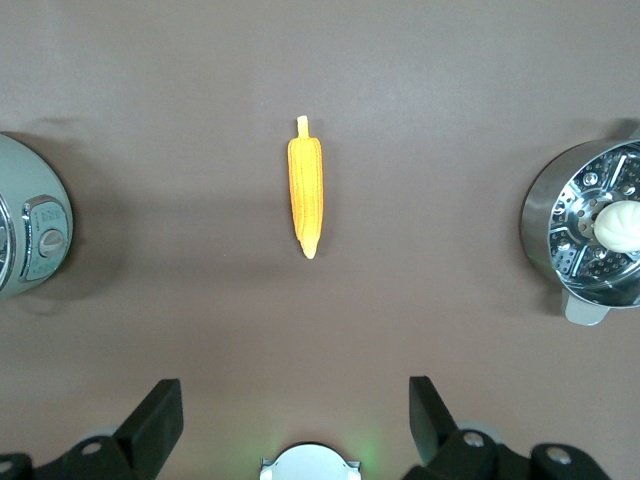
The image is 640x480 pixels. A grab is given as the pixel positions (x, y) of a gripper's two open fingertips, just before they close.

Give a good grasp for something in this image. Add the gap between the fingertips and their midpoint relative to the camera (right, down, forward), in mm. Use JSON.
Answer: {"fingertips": [[284, 190], [330, 187]], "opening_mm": 69, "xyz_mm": [-22, -79, 581]}

